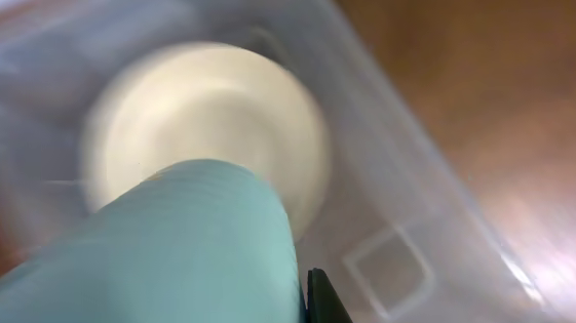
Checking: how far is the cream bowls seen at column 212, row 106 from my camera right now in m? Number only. 0.355
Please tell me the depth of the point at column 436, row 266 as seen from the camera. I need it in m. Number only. 0.358
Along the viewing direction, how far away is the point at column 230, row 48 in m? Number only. 0.321
